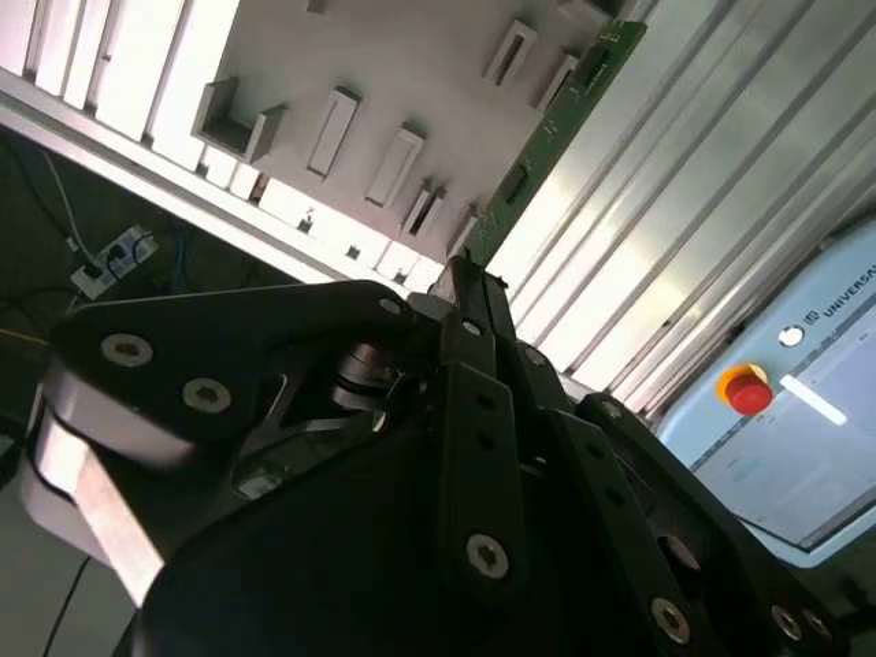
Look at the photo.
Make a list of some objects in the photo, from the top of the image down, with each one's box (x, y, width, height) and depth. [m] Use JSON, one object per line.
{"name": "gray slotted fixture board", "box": [0, 0, 876, 412], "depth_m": 0.357}
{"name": "white power socket", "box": [70, 224, 87, 76], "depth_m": 1.316}

